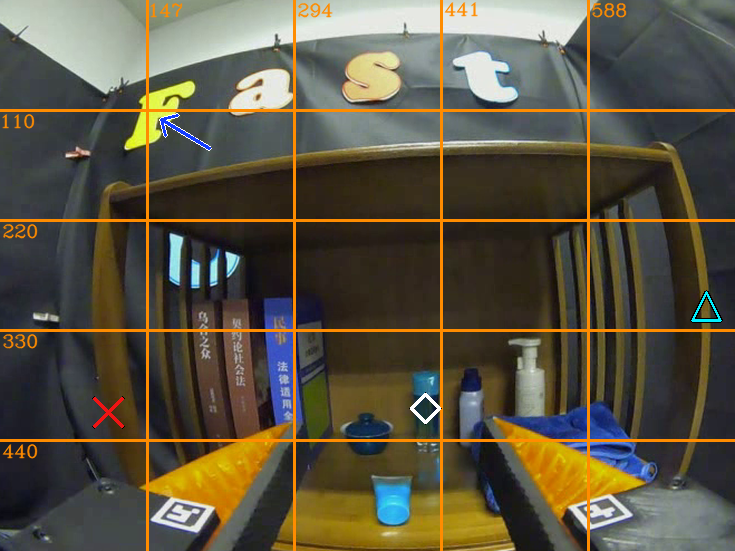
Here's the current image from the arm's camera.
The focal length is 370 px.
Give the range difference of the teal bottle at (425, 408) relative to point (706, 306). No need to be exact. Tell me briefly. The difference in camera distance, the teal bottle at (425, 408) minus point (706, 306), is 27 centimetres.
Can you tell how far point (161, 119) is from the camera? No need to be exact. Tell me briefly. Relative to the camera, point (161, 119) sits at a depth of 111 centimetres.
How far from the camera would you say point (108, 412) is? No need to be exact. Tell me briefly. The z-distance from the camera to point (108, 412) is 26 centimetres.
